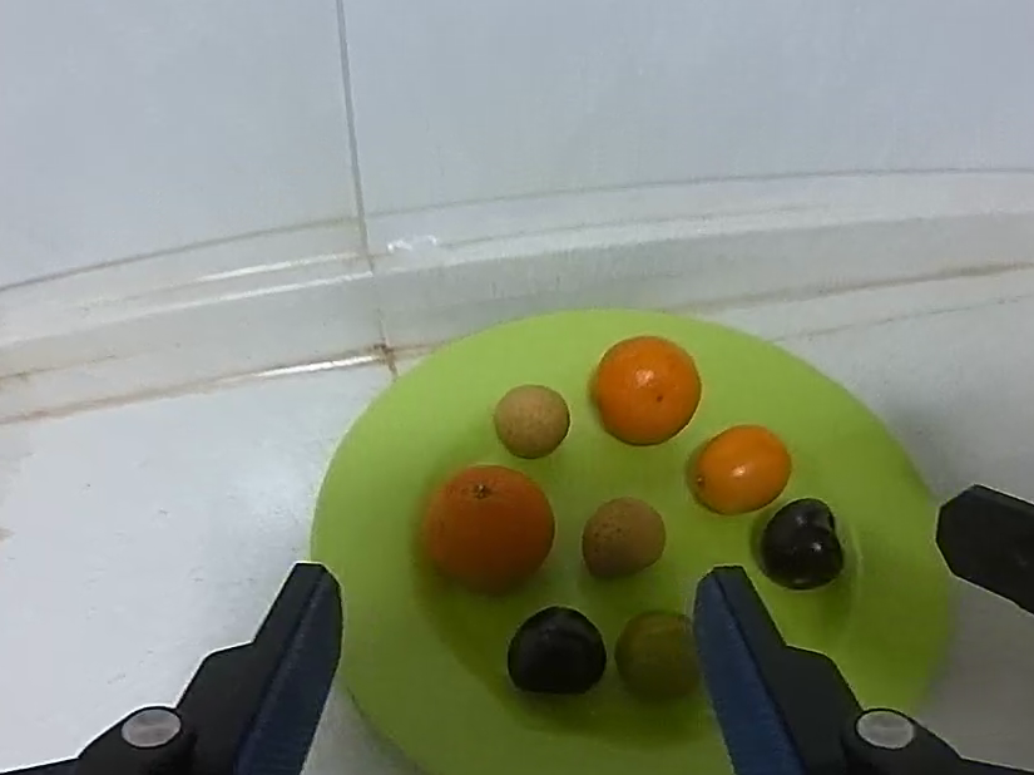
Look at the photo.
If the image were rotated 180 degrees, which side of the biggest would the dull green fruit at <654, 652> be on, left or right?
left
After the biggest and the dull green fruit at <654, 652> trade places, the biggest ends up on which side of where it started in the image, left or right?
right
